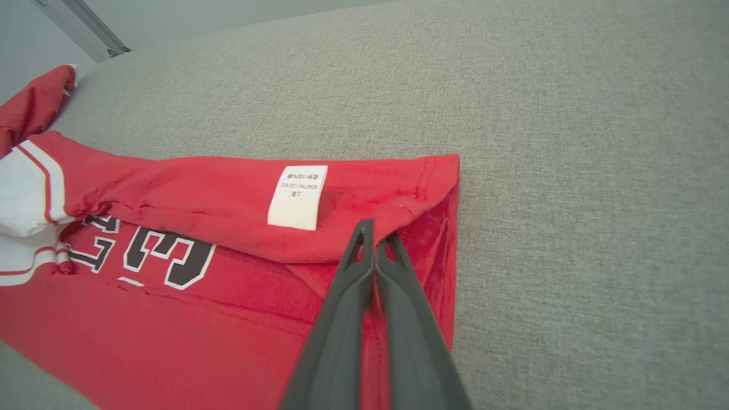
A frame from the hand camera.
The point at (635, 380) and the point at (72, 383): how much farther off is the second one? Roughly is fine.
about 2 inches
Please determine how far apart the point at (191, 31) and the point at (558, 178) are. Roughly is fine.
about 40 inches
Which one is farther, camera-wise: the point at (186, 45) or the point at (516, 200)?
the point at (186, 45)
Work out how far the point at (191, 31) is from the camera's viewpoint. Roughly is fine.
about 31 inches
How far away from the viewer does the point at (449, 249) sit? Roughly is fine.
about 6 inches
For this image, is the point at (558, 178) less than 10 inches away from the camera?
yes
What's the spatial distance between the point at (635, 380) and the point at (516, 200)? Roughly is fine.
about 3 inches
Can you estimate how far the point at (449, 249) is from the point at (186, 45)? Roughly is fine.
about 18 inches
